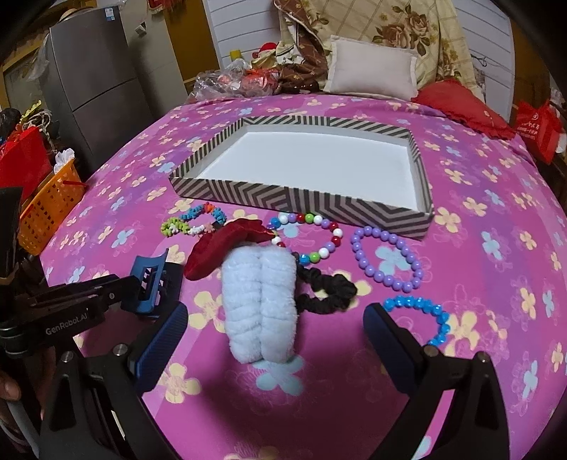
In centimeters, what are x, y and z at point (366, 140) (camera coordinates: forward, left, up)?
(32.7, -16.4, 17.9)

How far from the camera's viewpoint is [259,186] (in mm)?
220

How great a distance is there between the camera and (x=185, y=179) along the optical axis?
0.853 ft

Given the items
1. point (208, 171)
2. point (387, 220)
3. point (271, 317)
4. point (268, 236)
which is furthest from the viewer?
point (208, 171)

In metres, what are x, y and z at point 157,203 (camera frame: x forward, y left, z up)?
(0.307, 0.185, 0.061)

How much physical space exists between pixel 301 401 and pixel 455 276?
176 mm

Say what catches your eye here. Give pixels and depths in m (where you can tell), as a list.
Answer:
- orange basket (49,208)
- black scrunchie (328,287): 0.161 m
- white fluffy band (260,304)
- mixed bead bracelet (312,237)
- striped box (304,207): 0.218 m
- red bag (538,127)

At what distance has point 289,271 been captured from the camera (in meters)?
0.137

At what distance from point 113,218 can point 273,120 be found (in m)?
0.354

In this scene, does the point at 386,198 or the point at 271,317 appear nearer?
the point at 271,317

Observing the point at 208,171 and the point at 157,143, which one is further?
the point at 157,143

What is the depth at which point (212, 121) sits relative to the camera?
56.0cm

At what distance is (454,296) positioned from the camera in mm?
139

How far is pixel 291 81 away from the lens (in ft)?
2.444

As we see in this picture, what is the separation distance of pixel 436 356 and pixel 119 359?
120 mm

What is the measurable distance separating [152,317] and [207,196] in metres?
0.165

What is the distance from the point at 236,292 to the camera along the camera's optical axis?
5.01 inches

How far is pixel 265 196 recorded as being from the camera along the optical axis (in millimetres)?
230
